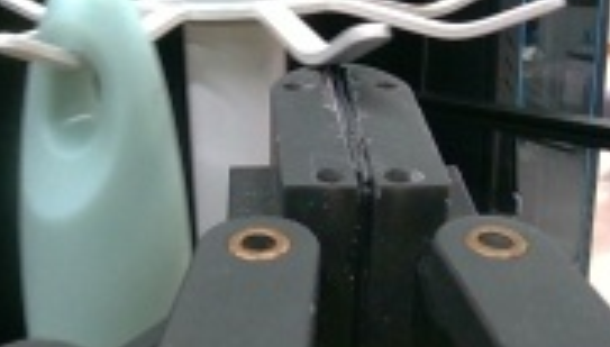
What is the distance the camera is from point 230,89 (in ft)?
0.472

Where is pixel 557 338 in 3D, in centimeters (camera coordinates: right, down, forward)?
(2.1, 1.3, 6.2)

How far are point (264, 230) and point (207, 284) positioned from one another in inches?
0.41

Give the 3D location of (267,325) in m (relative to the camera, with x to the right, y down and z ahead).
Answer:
(-0.003, 0.013, 0.063)

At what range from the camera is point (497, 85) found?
4.624 feet

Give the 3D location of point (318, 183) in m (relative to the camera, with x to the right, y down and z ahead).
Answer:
(0.001, 0.001, 0.082)

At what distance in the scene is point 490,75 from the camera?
141.0 cm

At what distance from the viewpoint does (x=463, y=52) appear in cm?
141.8

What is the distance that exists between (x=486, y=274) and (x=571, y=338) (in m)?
0.010

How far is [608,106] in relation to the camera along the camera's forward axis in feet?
10.405

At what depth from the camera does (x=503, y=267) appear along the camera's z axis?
71 millimetres

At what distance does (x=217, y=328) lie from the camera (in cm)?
6.2

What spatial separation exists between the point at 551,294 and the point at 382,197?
0.071 feet

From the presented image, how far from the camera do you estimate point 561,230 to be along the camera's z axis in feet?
6.466

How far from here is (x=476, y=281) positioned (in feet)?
0.225
